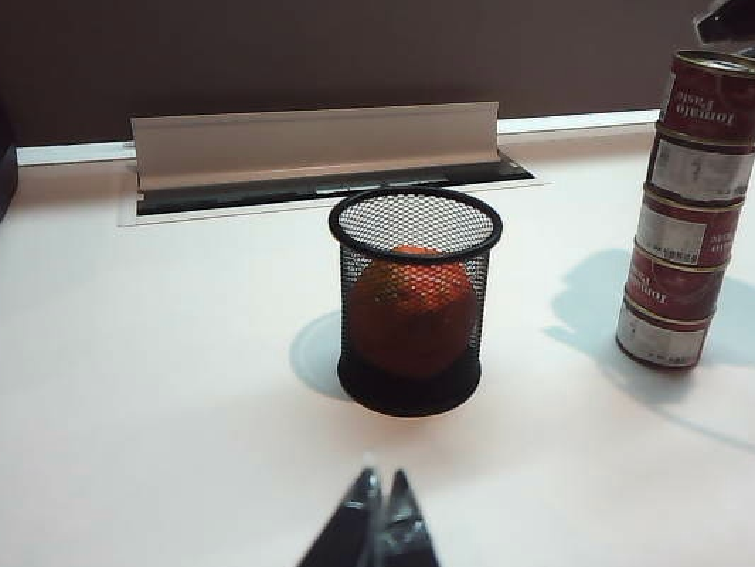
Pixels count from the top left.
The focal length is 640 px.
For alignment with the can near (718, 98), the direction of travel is right.
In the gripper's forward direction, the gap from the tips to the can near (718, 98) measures 0.245 m.
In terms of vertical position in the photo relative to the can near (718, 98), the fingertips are further down.
